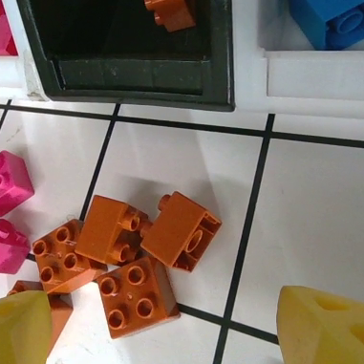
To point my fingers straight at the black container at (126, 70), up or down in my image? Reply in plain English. It's up.
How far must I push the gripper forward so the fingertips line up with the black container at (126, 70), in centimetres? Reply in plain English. 14.0 centimeters from the fingertips.
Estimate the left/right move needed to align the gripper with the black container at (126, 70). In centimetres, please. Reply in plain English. Just about 1.7 centimeters left.
